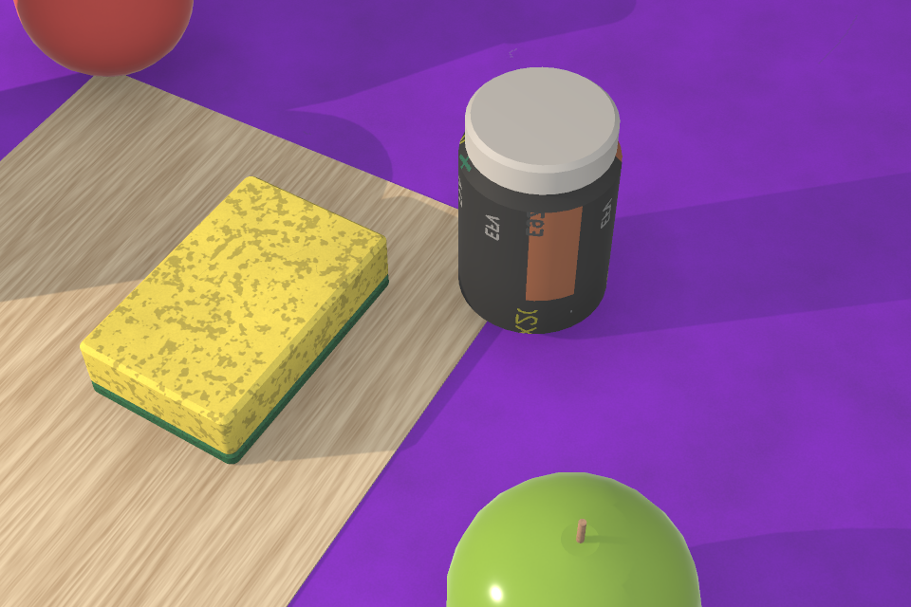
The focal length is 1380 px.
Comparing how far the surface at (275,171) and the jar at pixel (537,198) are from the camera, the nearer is the jar at pixel (537,198).
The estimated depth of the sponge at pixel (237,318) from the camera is 536 mm.
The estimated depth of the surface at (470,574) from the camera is 429 mm.
